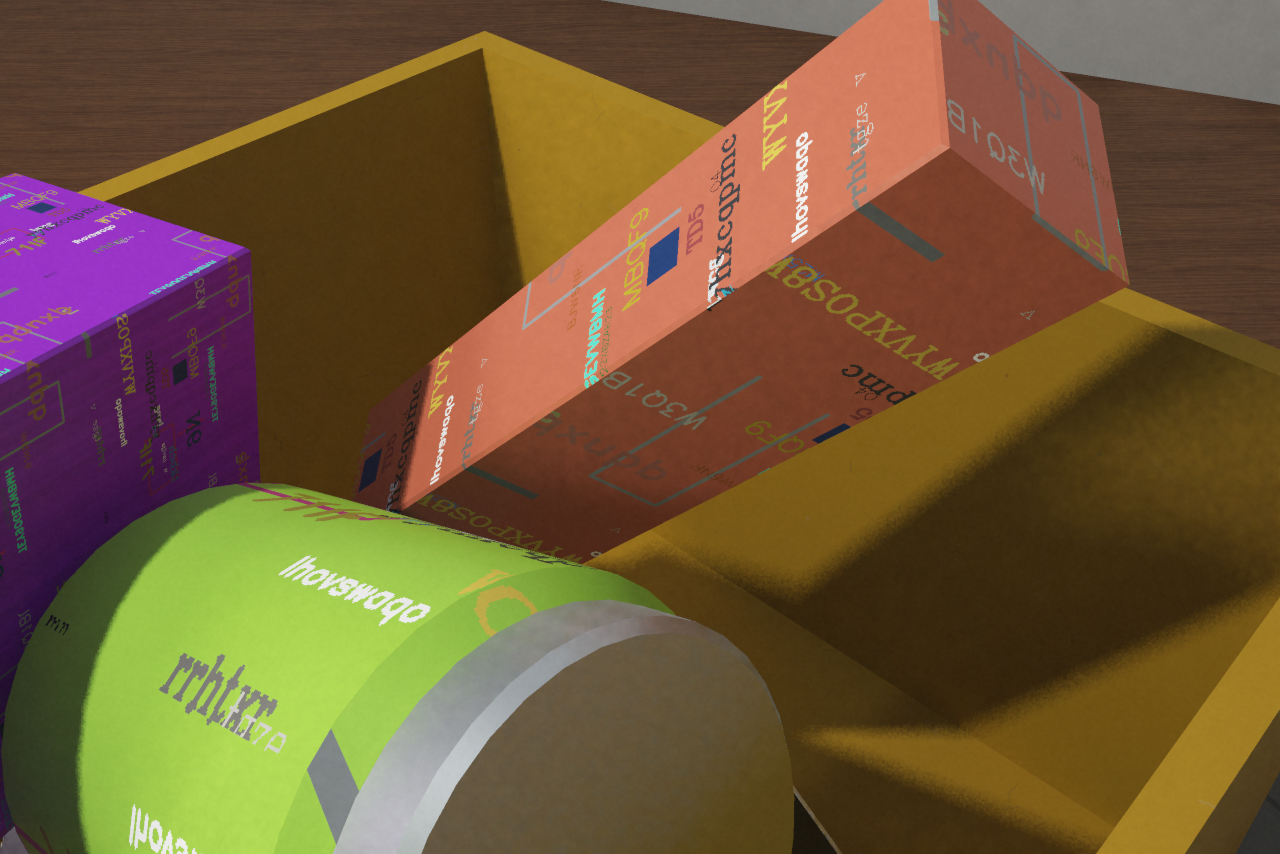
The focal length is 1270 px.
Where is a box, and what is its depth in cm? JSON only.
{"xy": [768, 291], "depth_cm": 20.2}
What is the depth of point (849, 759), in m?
0.40
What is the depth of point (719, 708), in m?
0.19
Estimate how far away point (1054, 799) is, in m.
0.39
